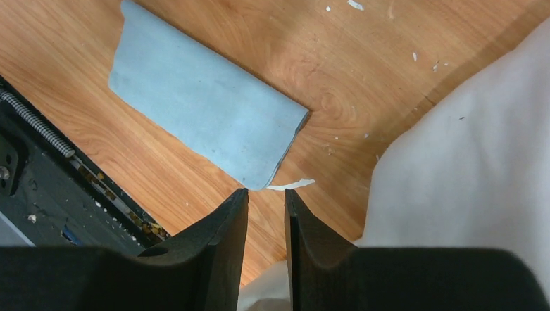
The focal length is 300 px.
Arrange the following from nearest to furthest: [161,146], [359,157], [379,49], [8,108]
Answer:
1. [379,49]
2. [359,157]
3. [161,146]
4. [8,108]

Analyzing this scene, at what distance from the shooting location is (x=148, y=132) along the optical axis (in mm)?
222

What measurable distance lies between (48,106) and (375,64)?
0.26 m

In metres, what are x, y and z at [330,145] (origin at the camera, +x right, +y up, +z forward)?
(0.032, 0.006, 0.174)

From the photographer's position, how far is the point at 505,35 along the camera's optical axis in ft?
0.42

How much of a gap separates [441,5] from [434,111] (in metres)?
0.05

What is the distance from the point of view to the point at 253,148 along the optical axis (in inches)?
7.51

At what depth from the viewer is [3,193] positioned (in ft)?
1.00

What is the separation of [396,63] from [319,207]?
93mm

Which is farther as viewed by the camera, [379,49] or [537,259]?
[379,49]

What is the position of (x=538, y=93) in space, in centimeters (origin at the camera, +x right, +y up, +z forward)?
(8.6, 2.0, 9.7)

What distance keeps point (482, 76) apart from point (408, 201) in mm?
59

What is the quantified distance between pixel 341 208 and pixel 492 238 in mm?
90

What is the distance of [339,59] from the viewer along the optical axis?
6.19 inches

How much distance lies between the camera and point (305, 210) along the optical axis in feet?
0.37

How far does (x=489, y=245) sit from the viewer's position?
100mm

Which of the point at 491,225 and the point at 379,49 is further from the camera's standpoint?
the point at 379,49

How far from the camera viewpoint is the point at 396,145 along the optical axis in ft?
0.47

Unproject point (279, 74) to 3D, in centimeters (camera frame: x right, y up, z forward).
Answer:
(0.3, 4.6, 17.2)

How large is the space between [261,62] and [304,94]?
0.03m

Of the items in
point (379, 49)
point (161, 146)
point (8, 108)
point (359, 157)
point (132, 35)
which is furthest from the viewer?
point (8, 108)

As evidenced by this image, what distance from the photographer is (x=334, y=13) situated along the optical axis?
0.15 m
